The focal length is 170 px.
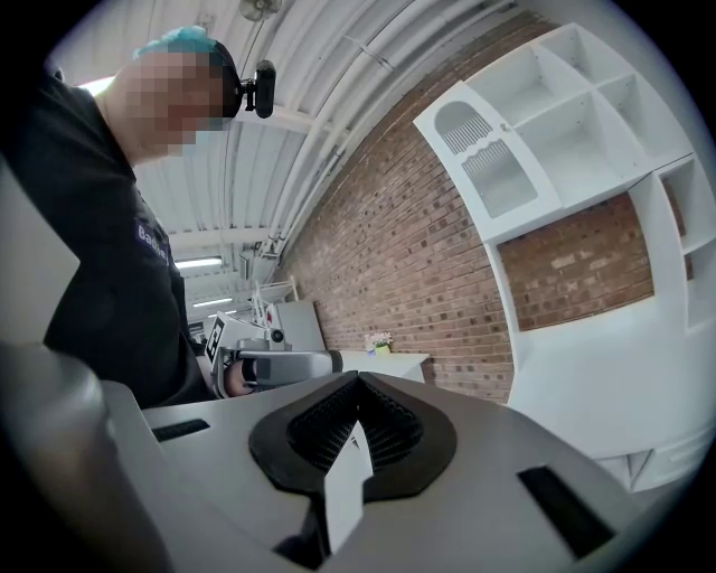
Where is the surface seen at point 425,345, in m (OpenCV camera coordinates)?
(0.473, 0.416, 1.125)

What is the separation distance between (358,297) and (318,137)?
144.2cm

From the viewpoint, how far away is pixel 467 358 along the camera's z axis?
2.944 feet

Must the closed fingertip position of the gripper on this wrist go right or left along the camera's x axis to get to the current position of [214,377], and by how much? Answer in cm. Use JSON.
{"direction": "left", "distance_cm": 15.4}

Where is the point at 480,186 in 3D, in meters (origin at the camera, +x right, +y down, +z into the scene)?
(0.428, -0.356, 0.469)

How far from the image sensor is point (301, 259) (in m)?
2.510

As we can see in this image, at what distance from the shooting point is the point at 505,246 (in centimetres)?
66.6

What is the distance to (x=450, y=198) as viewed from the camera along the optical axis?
84.0cm

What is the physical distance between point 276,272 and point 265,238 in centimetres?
130.4

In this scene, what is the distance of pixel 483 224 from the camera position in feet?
1.612

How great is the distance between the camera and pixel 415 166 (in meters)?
0.952

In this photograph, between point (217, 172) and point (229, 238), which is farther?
point (229, 238)

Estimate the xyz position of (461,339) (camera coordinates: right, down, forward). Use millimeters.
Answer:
(625, 323, 919)

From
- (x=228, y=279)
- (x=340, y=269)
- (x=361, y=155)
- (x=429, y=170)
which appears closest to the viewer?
(x=429, y=170)

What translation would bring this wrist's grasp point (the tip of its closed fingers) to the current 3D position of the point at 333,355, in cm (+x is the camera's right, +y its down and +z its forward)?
(-1.5, 0.5, 3.1)

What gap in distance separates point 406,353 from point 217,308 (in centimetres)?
522.6

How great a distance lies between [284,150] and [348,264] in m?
1.405

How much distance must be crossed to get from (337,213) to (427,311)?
130.0cm

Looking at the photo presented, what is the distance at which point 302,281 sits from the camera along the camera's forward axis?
2604 millimetres

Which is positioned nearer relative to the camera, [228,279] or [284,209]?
[284,209]

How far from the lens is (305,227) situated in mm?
2259

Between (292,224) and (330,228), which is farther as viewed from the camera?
(292,224)

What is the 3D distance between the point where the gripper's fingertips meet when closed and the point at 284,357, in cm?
6.6

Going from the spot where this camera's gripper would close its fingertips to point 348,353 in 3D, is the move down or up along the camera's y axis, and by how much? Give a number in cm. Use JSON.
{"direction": "down", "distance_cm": 68.7}

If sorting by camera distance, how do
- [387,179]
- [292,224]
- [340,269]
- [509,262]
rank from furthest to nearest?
[292,224], [340,269], [387,179], [509,262]

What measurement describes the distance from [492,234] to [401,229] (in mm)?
718

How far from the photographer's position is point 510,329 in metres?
0.477
